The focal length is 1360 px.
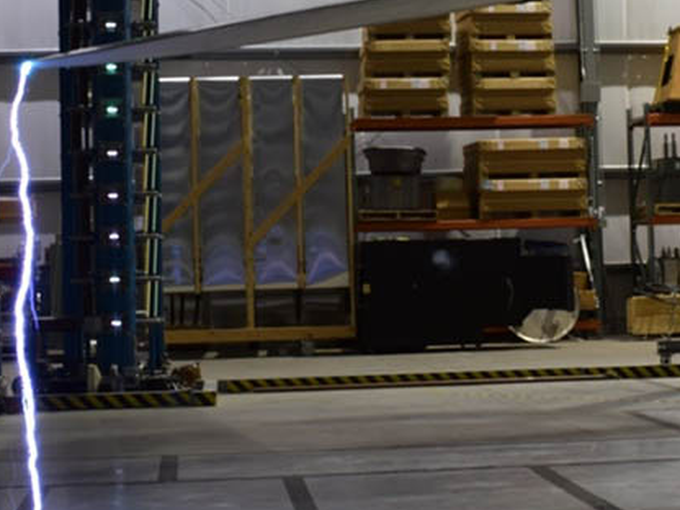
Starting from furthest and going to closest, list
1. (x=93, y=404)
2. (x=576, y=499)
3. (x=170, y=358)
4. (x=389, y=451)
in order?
(x=170, y=358) > (x=93, y=404) > (x=389, y=451) > (x=576, y=499)

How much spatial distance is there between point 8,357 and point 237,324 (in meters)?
2.70

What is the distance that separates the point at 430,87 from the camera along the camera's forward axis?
16055 millimetres

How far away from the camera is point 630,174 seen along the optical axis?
17376 millimetres

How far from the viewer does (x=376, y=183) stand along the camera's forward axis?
16195mm

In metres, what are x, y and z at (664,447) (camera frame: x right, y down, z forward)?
(1.82, 1.08, 7.59)

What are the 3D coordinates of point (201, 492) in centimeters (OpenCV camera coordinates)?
(-65, 112, 652)

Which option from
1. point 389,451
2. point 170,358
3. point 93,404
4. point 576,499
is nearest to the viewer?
point 576,499

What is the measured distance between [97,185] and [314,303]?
629cm

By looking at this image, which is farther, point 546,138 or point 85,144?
point 546,138

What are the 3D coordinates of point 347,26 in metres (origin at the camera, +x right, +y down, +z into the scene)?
(0.04, -1.19, 7.06)

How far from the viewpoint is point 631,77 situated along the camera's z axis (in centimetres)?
1780

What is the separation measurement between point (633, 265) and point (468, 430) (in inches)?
375

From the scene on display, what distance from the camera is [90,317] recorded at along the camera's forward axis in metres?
10.4

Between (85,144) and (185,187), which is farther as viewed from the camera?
(185,187)

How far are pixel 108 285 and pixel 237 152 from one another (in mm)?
5962

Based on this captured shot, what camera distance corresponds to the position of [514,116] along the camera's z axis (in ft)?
53.5

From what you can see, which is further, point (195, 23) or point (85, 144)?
point (195, 23)

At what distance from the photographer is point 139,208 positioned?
11587mm

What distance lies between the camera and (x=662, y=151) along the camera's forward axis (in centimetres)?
1759

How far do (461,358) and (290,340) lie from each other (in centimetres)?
242

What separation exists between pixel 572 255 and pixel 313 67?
4.13 m

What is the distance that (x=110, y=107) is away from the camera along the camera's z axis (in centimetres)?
1024
